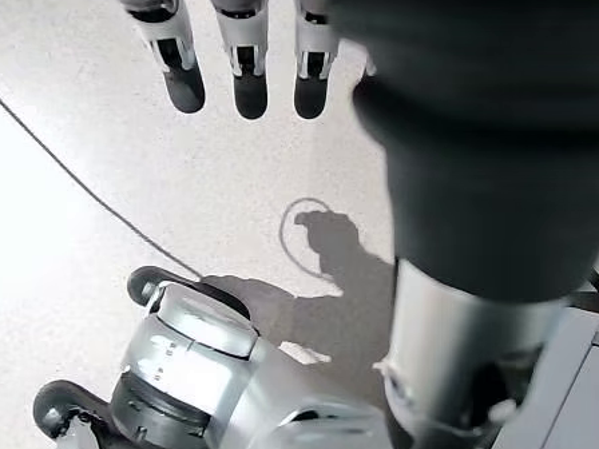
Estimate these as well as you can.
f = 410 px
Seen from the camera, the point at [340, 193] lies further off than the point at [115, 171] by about 22.4 cm.
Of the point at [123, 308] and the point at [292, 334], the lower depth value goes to the point at [123, 308].
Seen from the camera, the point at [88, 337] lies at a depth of 54.4 cm.
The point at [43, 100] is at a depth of 53.3 cm.
